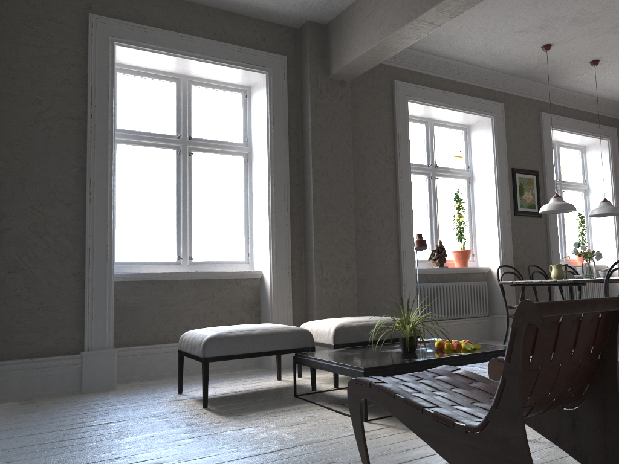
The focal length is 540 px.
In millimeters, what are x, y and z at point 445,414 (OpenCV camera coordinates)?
(381, 615, 1800)

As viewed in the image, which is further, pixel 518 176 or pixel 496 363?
pixel 518 176

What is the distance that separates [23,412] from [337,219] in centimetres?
295

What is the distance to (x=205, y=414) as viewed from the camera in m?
3.26

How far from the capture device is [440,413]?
1819 millimetres

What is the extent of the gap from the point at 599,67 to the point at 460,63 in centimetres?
180

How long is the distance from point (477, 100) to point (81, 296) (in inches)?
194

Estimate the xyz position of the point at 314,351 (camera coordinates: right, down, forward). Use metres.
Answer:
(-0.13, 0.84, 3.75)

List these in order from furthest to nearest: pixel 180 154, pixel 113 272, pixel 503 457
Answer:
pixel 180 154, pixel 113 272, pixel 503 457

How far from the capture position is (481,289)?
6.50 metres

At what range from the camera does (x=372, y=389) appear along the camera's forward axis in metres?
2.12

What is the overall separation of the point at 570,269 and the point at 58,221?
650cm

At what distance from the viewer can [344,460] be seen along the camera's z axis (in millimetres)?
2343

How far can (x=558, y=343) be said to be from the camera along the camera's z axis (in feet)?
5.53

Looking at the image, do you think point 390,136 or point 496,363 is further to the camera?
point 390,136

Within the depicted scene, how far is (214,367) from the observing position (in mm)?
4778

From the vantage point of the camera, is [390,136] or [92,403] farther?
[390,136]

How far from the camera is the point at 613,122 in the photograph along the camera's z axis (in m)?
8.17

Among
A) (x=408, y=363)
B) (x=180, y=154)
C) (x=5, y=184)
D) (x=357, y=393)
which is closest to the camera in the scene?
(x=357, y=393)

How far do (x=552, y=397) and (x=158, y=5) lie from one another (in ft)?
14.4

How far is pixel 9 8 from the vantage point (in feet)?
13.2

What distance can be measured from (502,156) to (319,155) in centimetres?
278

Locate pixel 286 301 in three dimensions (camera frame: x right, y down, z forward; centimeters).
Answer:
(-43, 64, 496)
